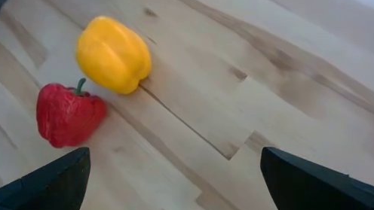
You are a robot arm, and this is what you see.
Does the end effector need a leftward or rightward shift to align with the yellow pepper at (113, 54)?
left
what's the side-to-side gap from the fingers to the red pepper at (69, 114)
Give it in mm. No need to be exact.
left: 106 mm
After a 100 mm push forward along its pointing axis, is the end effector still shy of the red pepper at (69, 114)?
yes
